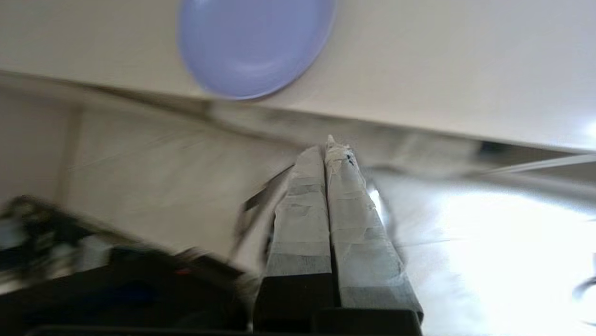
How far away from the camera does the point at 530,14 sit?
255 millimetres

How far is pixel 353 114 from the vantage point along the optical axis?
0.311m

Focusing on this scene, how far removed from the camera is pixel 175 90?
398 millimetres

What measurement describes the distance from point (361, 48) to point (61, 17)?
498 mm

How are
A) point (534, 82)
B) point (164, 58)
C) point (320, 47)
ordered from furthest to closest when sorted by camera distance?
1. point (164, 58)
2. point (320, 47)
3. point (534, 82)

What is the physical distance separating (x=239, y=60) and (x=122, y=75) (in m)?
0.197

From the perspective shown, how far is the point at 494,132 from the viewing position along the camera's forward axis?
0.264 metres

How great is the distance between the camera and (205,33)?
1.253 feet

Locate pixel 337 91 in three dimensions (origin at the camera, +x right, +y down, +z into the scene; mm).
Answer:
(41, -78, 317)

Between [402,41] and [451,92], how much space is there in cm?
6.8

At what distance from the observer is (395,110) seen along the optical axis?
0.969 feet

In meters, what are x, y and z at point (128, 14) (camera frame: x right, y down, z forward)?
(-0.241, -0.218, 0.435)

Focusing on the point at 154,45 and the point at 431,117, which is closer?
the point at 431,117

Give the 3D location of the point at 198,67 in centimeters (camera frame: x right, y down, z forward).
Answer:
(-12.4, -12.6, 38.4)

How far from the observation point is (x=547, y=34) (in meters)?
0.251

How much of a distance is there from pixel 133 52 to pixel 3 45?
33.2cm

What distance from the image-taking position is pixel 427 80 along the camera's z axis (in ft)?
0.936

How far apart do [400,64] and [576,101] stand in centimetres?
14.2

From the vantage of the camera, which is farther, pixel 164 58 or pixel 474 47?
pixel 164 58

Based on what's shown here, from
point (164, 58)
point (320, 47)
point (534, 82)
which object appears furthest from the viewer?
point (164, 58)

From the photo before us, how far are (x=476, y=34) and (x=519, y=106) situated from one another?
0.242 ft

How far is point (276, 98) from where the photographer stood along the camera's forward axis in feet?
1.127
